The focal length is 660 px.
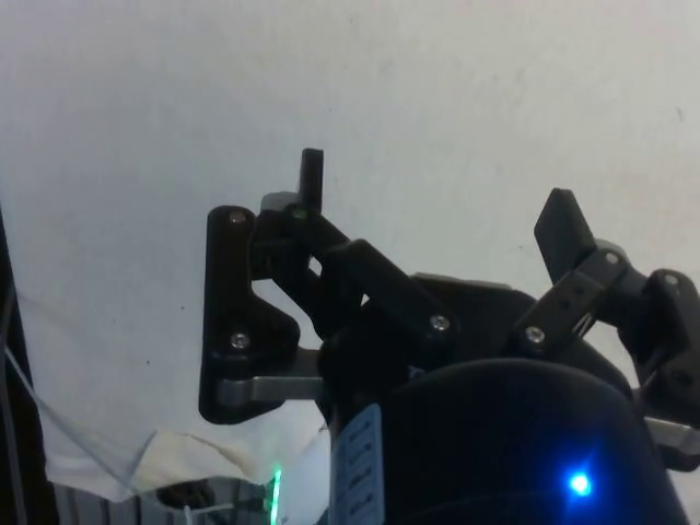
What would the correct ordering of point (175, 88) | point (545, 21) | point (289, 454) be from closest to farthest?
point (545, 21) < point (175, 88) < point (289, 454)

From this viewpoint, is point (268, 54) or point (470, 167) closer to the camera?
point (268, 54)

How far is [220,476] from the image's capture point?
761 millimetres

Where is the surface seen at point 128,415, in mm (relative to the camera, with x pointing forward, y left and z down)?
(739, 247, 155)

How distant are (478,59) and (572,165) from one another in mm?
122

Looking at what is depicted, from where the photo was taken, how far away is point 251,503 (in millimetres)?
786

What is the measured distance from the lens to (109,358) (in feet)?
2.26

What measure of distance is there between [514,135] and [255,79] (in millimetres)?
207

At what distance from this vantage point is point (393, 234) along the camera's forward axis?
0.59 meters

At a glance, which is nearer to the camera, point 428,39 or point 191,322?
point 428,39

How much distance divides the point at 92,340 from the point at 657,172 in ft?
1.79

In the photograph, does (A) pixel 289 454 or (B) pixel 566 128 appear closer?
(B) pixel 566 128

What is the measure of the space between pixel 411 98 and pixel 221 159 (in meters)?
0.16

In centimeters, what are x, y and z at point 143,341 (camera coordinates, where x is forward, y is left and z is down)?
(67.3, 21.0, 6.8)

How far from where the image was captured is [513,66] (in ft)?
1.63

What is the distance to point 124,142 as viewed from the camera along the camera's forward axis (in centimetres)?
54.2

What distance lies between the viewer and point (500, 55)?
19.34 inches

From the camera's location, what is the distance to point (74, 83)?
1.686ft

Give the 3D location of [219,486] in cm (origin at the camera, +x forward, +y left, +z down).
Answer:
(78.3, 15.5, 24.8)

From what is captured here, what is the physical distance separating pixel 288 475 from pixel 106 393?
21.5 cm

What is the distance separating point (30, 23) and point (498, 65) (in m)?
0.34

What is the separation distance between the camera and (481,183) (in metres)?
0.56

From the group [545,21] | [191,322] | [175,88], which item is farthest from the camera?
[191,322]
